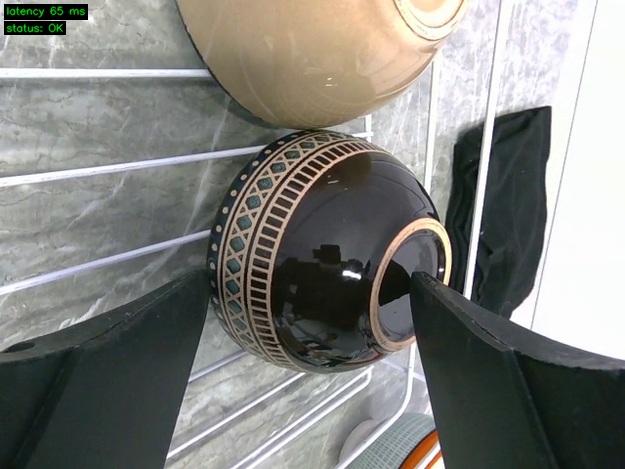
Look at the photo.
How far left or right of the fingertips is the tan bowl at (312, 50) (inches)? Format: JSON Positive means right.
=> {"right_in": 0.1}
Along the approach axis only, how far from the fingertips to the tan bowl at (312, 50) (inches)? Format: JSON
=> {"value_in": 1.5}
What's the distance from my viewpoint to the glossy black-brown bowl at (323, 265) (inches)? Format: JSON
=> {"value_in": 5.0}
